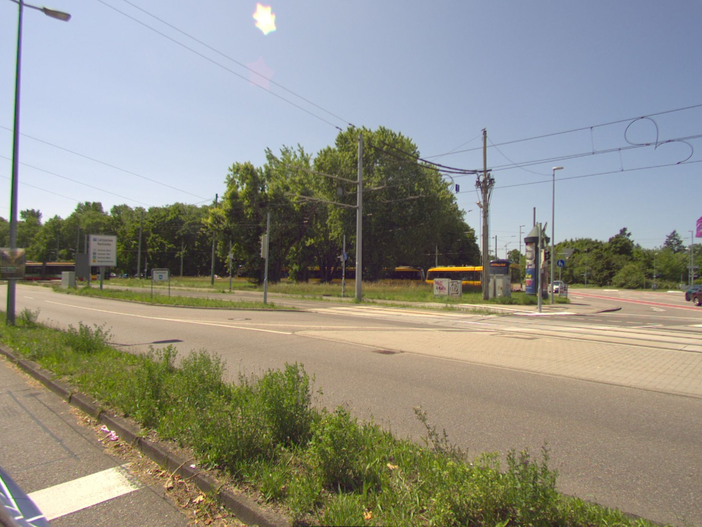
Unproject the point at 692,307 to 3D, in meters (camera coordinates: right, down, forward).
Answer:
(24.27, 3.01, 31.36)

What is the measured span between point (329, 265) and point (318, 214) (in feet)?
58.7

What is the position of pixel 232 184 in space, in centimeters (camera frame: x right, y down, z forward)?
(-1253, -809, 4602)

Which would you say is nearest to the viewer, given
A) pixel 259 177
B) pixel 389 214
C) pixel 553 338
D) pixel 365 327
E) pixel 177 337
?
pixel 177 337

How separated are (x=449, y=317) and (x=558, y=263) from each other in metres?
18.2

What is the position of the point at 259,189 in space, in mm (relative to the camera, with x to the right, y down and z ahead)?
(-9677, -7625, 46224)

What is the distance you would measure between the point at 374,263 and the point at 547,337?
37.2m

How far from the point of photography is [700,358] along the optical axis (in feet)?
30.5

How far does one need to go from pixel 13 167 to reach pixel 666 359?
16.4 metres

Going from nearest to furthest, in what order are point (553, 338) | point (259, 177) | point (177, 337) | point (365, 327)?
point (177, 337), point (553, 338), point (365, 327), point (259, 177)

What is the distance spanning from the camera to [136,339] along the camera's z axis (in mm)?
10475

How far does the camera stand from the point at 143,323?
14257 mm

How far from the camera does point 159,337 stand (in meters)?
10.7

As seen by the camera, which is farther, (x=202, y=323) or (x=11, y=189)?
(x=202, y=323)

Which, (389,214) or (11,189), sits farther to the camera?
(389,214)

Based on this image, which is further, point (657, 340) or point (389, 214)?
point (389, 214)

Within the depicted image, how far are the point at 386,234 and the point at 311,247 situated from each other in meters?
9.30

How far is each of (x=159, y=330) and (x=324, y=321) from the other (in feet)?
19.4

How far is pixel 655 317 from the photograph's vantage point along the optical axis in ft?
70.8

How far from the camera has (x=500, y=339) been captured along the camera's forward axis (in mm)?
11971

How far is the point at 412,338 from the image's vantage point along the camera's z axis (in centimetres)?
1152

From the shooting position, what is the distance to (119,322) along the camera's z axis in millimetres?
14717

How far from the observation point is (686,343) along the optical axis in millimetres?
12250
